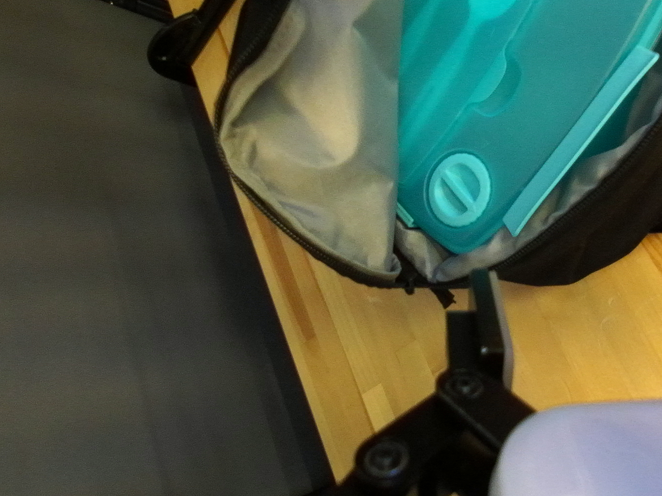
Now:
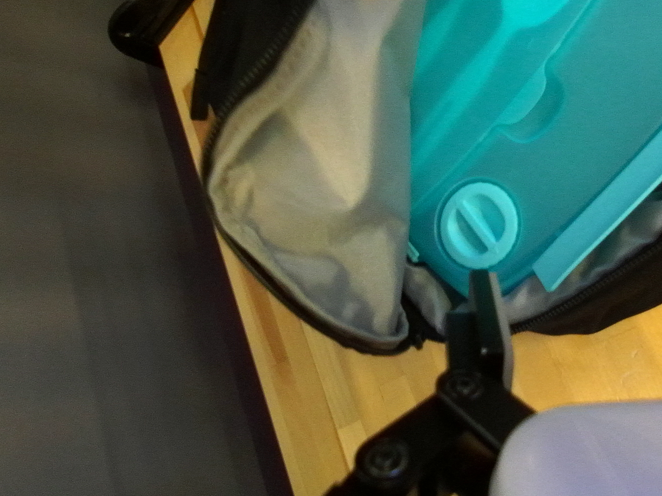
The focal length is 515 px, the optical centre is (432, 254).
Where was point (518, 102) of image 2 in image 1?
[485, 83]
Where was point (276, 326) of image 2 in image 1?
[303, 305]
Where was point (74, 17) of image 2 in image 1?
[118, 48]
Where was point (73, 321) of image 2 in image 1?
[129, 311]
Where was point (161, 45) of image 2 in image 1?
[193, 65]
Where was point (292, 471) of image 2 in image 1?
[323, 435]
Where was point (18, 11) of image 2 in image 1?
[72, 46]
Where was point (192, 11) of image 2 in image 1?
[219, 34]
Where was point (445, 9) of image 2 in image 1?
[424, 11]
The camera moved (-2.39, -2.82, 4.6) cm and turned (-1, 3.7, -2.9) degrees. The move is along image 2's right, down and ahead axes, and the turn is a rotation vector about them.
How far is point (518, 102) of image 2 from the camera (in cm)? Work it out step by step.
Same point in image 1: (485, 83)
Lens distortion: small
Without the rotation = (485, 83) rotated by (1, -3.7, 2.9) degrees = (461, 76)
Disparity in x = 461 − 518 = -57 px
Pixels from centre = 461 − 432 = 29 px
Depth = (focal length × move right − pixels from centre × move ahead) ÷ disparity = (515 × (-2.39) − 29 × 4.6) ÷ (-57) = (-1230.85 − 133.4) ÷ (-57) = -1364.25 ÷ (-57) = 23.9 cm
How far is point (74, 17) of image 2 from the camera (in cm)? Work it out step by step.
Same point in image 1: (118, 48)
Lens distortion: small
Without the rotation = (118, 48) rotated by (1, -3.7, 2.9) degrees = (80, 11)
Disparity in x = 80 − 74 = 6 px, too small to triangulate
Depth ≈ 60.2 cm
